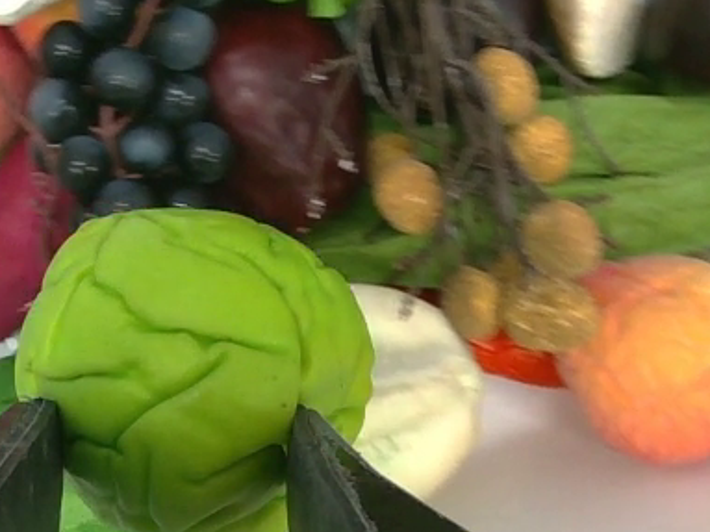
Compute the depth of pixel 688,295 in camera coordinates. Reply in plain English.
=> Roughly 258 millimetres.
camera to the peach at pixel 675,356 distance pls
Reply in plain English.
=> Maybe 250 millimetres.
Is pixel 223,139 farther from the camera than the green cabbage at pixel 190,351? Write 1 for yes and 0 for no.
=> 1
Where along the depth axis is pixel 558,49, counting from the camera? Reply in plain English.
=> The depth is 285 millimetres.
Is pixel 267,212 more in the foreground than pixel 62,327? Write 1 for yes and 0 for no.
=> 0
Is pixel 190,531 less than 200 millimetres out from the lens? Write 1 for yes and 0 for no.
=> 1
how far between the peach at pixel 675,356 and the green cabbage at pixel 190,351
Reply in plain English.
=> Looks like 171 millimetres.
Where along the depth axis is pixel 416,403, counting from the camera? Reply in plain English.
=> Close to 257 millimetres.
